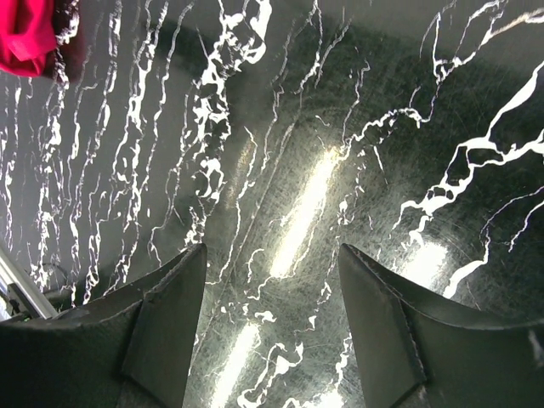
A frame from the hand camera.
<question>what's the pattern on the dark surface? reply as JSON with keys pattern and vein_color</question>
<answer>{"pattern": "marble veining", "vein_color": "white"}</answer>
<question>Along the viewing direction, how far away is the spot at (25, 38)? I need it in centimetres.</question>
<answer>41.6</answer>
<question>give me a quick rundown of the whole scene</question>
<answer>The camera looks at a dark, glossy marble-look surface with white veins and bright light reflections. Two black gripper fingers come in from the bottom edge, and part of a bright pinkish-red item shows in the top left corner. A light-coloured bar or tube is partly visible at the lower left.</answer>
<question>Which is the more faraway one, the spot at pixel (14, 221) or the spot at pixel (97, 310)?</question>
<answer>spot at pixel (14, 221)</answer>
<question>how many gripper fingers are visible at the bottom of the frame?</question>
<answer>Two gripper fingers are visible.</answer>
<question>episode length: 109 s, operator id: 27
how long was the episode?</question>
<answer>109 s</answer>
